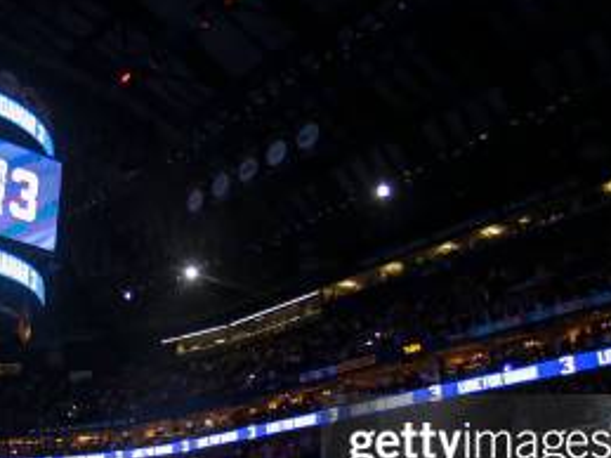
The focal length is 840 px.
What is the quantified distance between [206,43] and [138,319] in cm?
1945

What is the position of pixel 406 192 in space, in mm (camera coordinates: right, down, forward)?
(2381, -849, 21085)

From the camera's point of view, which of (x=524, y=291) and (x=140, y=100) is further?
(x=524, y=291)

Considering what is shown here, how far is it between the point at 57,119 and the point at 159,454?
20873 millimetres

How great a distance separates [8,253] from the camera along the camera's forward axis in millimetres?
19013

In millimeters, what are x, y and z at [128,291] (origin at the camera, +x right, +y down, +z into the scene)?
(-6668, 2334, 31175)

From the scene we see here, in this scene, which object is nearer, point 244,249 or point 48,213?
point 48,213

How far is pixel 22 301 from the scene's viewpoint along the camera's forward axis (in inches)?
779

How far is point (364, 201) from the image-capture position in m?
22.1

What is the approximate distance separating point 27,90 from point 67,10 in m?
2.80

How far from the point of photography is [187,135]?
24.3 m

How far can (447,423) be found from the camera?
27.4 m

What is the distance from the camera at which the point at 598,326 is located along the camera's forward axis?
87.3 ft

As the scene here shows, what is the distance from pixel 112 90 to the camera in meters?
24.1

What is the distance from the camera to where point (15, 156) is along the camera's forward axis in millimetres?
19313

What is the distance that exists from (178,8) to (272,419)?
20.4m

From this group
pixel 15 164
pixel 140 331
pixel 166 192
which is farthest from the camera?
pixel 140 331

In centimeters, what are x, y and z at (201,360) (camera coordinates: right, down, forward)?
(-550, 691, 4397)

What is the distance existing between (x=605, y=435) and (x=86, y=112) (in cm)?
1734

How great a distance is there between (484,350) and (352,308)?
7.19m

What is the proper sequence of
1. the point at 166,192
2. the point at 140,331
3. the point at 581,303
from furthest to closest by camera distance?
the point at 140,331
the point at 581,303
the point at 166,192

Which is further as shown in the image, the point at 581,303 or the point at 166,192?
the point at 581,303

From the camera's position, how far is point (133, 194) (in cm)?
2350
